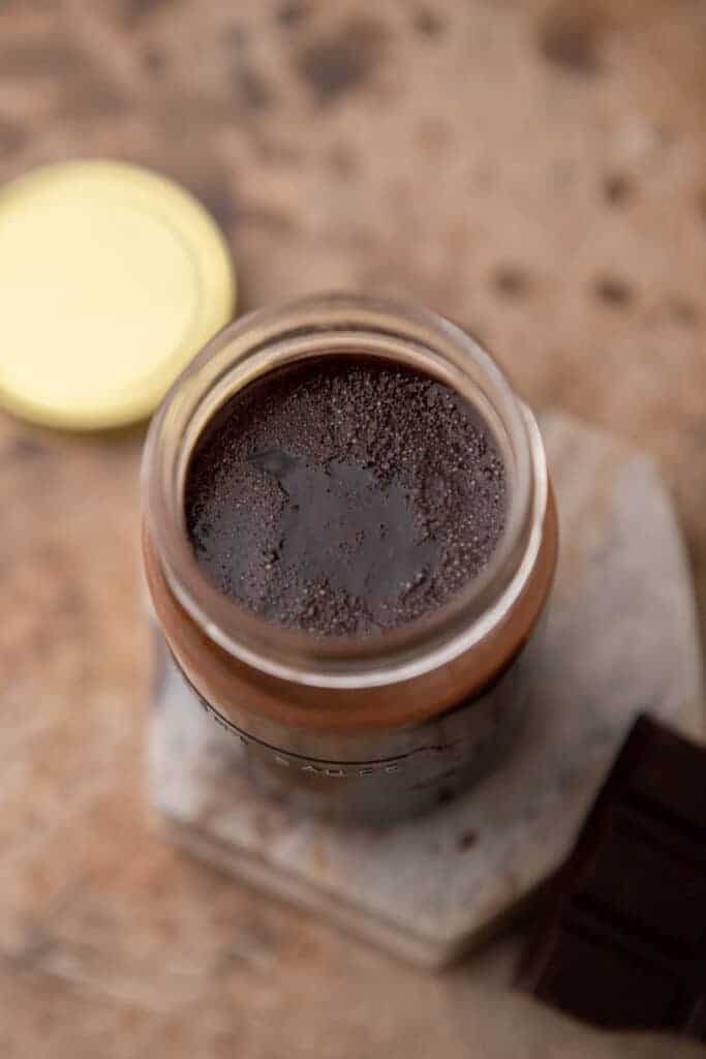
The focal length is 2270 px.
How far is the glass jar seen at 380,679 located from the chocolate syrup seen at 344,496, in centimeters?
Approx. 3.8 centimeters.

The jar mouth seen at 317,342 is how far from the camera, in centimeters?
Approx. 41.6 centimeters.

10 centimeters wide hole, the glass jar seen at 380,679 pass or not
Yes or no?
Yes.

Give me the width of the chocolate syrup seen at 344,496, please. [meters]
Approx. 0.057 meters.

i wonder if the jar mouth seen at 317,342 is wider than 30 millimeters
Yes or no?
Yes.

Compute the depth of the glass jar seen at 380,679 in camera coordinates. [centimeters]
Approx. 38.1 centimeters.

